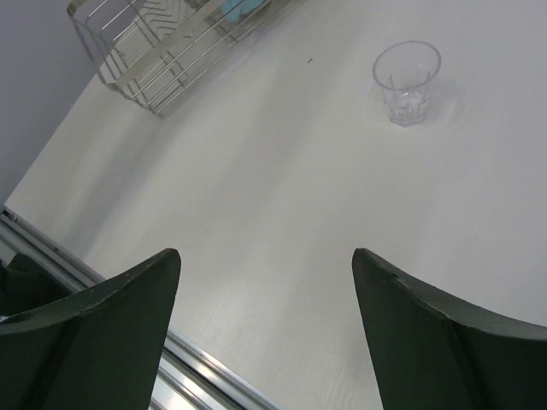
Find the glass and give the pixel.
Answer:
(408, 81)

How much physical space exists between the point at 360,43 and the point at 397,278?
1.434 ft

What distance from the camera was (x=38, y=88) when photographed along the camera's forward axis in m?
0.666

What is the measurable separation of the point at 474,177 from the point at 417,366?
0.999ft

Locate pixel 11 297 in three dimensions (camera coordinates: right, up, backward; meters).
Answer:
(-0.345, -0.118, -0.435)

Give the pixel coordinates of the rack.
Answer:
[155,60]

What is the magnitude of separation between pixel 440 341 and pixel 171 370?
369mm

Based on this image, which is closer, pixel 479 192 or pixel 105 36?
pixel 479 192

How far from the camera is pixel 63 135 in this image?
64.8 cm

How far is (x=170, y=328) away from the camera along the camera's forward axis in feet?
1.291

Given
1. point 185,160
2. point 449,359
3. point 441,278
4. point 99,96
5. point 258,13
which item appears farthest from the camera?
point 99,96

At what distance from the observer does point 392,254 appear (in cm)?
33.1

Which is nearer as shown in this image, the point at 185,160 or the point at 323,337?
the point at 323,337

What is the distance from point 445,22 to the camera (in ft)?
1.365

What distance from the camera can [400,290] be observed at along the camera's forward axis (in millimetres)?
95

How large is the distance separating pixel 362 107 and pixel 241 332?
30.2cm

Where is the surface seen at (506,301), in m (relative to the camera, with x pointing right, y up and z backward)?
(0.198, -0.080, -0.282)

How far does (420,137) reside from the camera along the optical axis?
369 millimetres

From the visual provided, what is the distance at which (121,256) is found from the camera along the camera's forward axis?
467 mm
